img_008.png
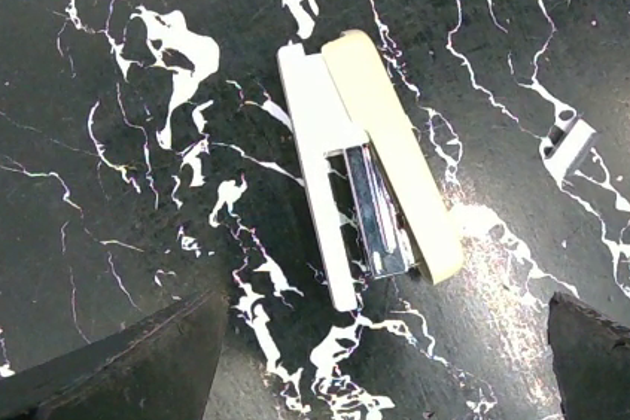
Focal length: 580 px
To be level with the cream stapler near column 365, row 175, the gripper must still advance 8.0 cm.
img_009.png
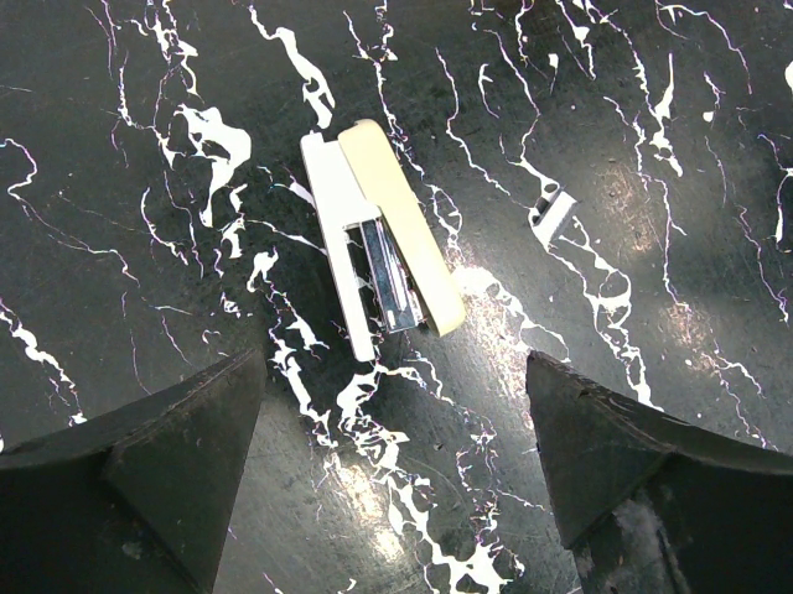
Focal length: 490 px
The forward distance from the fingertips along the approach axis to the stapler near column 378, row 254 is 7.5 cm.
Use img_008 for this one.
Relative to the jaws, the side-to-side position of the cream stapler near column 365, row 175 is 0.8 cm left.
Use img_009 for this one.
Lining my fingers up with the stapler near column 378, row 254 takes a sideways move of 0.7 cm left.
